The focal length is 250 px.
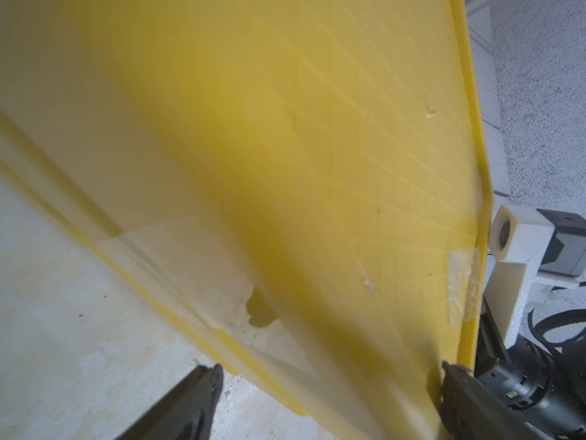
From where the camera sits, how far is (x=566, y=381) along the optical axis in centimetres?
15.1

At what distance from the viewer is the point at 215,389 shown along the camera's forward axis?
93 millimetres

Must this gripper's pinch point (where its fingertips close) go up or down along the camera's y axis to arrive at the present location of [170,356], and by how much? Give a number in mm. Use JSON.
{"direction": "down", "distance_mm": 59}

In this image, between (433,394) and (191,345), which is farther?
(191,345)

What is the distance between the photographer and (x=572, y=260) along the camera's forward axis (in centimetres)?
10.5

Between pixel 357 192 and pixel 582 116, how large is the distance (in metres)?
0.584

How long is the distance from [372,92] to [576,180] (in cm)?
59.0

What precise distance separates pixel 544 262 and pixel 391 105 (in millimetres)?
125

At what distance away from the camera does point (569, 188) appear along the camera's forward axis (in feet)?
1.322

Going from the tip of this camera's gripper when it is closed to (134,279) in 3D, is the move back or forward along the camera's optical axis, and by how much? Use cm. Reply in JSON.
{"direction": "forward", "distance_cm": 11.4}

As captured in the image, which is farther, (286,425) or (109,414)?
(286,425)

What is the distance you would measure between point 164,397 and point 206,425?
23 mm

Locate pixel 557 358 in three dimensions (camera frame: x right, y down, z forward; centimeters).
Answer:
(19.4, 9.5, 15.9)

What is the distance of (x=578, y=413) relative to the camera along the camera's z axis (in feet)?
0.477

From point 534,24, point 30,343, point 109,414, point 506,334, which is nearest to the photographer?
point 506,334

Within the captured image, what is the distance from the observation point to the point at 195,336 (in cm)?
23.5

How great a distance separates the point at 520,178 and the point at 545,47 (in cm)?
20.7

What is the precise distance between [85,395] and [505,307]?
296 mm

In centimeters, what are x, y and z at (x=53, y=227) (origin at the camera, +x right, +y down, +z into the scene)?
(-16.1, 0.5, 18.3)

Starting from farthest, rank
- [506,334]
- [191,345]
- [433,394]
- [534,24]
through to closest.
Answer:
[534,24], [191,345], [506,334], [433,394]

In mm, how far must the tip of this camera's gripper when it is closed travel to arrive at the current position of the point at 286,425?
275

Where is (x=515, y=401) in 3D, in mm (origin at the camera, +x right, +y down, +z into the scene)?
(154, 118, 152)

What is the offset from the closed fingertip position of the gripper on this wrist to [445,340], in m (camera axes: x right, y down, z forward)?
(0.058, -0.004, 0.007)

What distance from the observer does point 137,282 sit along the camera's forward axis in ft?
0.686

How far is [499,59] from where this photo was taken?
0.426 m

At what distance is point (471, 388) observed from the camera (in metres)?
0.068

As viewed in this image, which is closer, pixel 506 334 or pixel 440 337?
pixel 440 337
